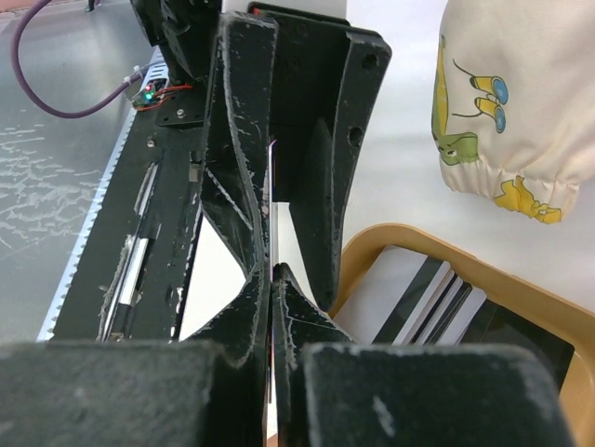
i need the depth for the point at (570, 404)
10 inches.
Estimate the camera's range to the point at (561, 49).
6 inches.
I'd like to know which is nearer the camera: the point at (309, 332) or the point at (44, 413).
The point at (44, 413).
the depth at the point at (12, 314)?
14 inches.
